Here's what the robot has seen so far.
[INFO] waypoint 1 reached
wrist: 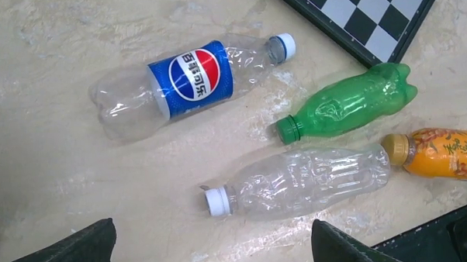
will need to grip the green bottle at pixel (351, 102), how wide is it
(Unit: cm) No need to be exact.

6 cm.

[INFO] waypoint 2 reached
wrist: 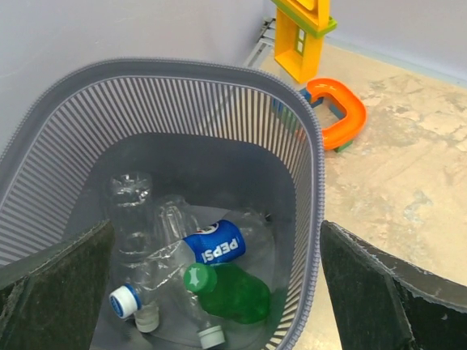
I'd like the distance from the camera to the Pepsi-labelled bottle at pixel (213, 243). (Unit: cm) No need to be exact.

43 cm.

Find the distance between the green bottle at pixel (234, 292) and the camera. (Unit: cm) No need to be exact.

39 cm.

